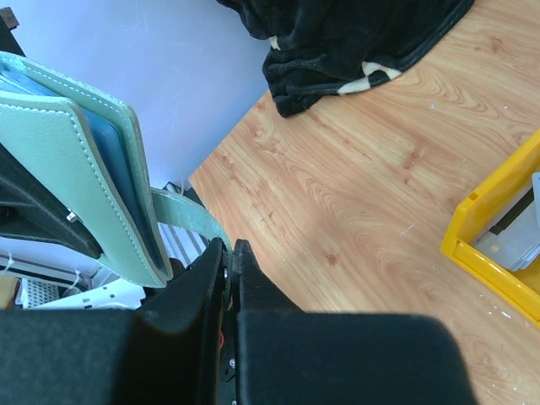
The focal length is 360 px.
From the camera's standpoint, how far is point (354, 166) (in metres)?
0.531

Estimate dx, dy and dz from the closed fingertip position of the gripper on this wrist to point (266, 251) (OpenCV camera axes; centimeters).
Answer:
(0.9, 5.6, 41.2)

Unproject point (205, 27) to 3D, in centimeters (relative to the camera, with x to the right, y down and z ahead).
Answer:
(-10.8, -29.3, 59.8)

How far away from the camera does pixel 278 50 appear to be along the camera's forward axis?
1.903 ft

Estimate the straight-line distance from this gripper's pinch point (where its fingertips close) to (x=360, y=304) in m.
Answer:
0.348

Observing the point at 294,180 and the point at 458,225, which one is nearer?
the point at 458,225

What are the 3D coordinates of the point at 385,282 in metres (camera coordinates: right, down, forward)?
(0.138, 0.096, 0.448)

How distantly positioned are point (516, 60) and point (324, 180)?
279 mm

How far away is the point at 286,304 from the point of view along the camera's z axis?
8.2 centimetres

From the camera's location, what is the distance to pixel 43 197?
0.502 feet

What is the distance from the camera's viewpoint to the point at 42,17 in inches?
18.83

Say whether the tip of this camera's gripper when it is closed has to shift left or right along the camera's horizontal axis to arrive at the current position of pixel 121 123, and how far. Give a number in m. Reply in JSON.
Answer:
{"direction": "left", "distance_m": 0.032}

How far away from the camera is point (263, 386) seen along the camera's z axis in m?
0.030

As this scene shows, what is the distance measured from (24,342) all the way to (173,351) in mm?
19

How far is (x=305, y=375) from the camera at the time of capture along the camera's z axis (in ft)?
0.100

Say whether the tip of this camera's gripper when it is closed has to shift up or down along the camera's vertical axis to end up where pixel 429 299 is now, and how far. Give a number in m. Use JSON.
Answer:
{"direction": "down", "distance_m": 0.089}

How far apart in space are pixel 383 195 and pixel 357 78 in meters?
0.188

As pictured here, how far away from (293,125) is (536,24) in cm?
34.3

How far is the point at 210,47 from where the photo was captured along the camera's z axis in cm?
62.3

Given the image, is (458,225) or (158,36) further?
(158,36)

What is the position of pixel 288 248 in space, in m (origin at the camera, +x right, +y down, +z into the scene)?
(0.026, 0.068, 0.541)

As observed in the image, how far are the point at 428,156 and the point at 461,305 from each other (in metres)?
0.186

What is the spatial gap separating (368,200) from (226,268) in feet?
1.367

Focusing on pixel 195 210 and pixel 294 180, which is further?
pixel 294 180

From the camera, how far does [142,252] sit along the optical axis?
0.478ft

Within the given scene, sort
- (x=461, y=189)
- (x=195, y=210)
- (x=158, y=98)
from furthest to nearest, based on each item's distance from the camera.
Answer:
(x=158, y=98) → (x=461, y=189) → (x=195, y=210)

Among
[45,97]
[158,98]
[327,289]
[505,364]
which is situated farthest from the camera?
[158,98]
